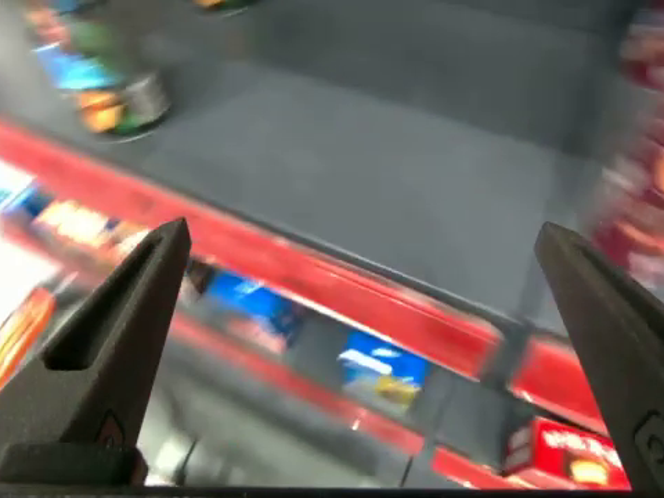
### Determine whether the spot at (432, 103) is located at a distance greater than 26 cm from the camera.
yes

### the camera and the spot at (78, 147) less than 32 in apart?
yes

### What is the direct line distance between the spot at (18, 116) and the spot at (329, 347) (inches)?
roughly 19.4 in

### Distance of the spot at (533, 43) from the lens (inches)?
roughly 15.1 in

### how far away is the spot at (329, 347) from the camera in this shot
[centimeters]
roughly 69.9 cm

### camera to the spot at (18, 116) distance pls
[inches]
roughly 14.2 in

